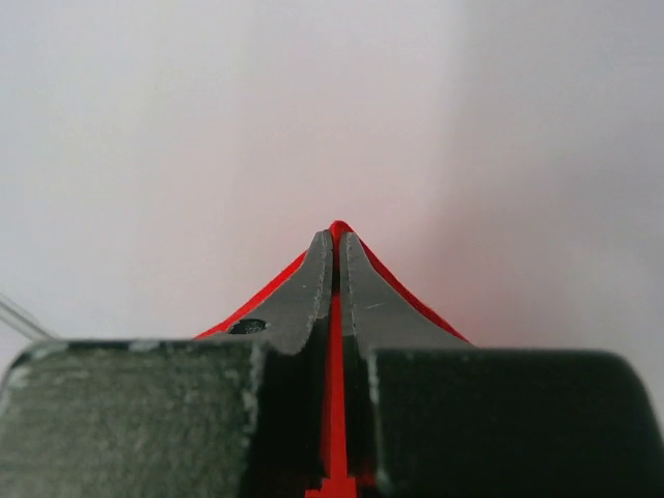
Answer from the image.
How far does the camera sit from the spot at pixel column 637, row 306?
about 33.6 cm
Estimate the true distance between the spot at pixel column 572, row 190 and the spot at pixel column 637, row 306.
about 12.1 cm
Quick one: depth of the spot at pixel column 572, row 190?
about 30.9 cm
